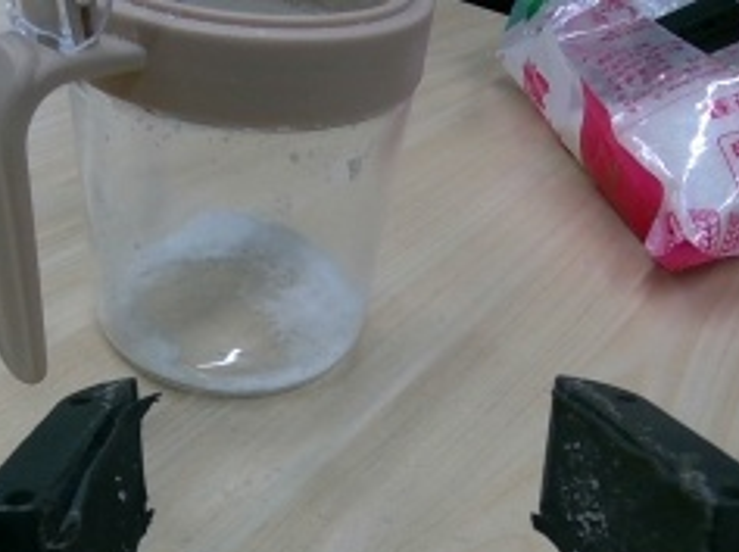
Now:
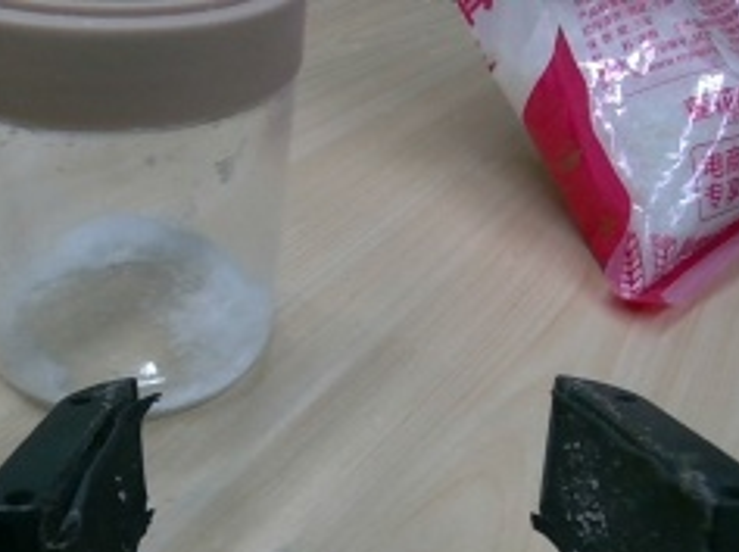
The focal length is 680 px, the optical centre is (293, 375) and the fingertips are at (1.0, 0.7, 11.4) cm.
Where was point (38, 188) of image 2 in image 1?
[188, 177]
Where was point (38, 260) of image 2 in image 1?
[167, 244]
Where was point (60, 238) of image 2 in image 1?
[197, 224]
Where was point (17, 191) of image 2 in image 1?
[168, 178]
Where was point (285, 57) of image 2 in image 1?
[411, 72]
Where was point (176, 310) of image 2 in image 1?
[272, 300]
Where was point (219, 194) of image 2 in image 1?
[345, 190]
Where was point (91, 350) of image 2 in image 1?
[200, 332]
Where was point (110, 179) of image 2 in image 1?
[254, 172]
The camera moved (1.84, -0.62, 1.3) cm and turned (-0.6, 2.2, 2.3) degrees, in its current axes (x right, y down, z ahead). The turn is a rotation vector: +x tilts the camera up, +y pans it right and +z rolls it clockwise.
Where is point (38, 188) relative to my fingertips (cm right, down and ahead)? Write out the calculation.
Match in image 1: (188, 177)
Lens distortion: small
Without the rotation = (188, 177) rotated by (0.6, -2.2, -2.3) degrees = (153, 173)
Disparity in x = 153 - 38 = 115 px
Pixels from centre = 153 - 293 = -140 px
Depth = (focal length * move right - pixels from centre * move ahead) / disparity = (680 * 1.84 - (-140) * 1.3) / 115 = (1251.2 - (-182)) / 115 = 1433.2 / 115 = 12.5 cm
Right of the camera = (x - centre x) * depth / focal length = (38 - 293) * 12.5 / 680 = -4.7 cm
Down from the camera = (y - centre y) * depth / focal length = (188 - 375) * 12.5 / 680 = -3.4 cm
From the fingertips = (right, down, depth) - fingertips = (-4.7, -3.4, 12.5) - (1.0, 0.7, 11.4) = (-5.7, -4.1, 1.1) cm
Between the fingers? no
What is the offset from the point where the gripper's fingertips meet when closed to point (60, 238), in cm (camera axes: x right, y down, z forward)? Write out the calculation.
Match in image 1: (197, 224)
Lens distortion: small
Without the rotation = (197, 224) rotated by (0.6, -2.2, -2.3) degrees = (164, 220)
Disparity in x = 164 - 60 = 104 px
Pixels from centre = 164 - 293 = -129 px
Depth = (focal length * move right - pixels from centre * move ahead) / disparity = (680 * 1.84 - (-129) * 1.3) / 104 = (1251.2 - (-167.7)) / 104 = 1418.9 / 104 = 13.6 cm
Right of the camera = (x - centre x) * depth / focal length = (60 - 293) * 13.6 / 680 = -4.7 cm
Down from the camera = (y - centre y) * depth / focal length = (238 - 375) * 13.6 / 680 = -2.7 cm
From the fingertips = (right, down, depth) - fingertips = (-4.7, -2.7, 13.6) - (1.0, 0.7, 11.4) = (-5.7, -3.4, 2.2) cm
Between the fingers? no
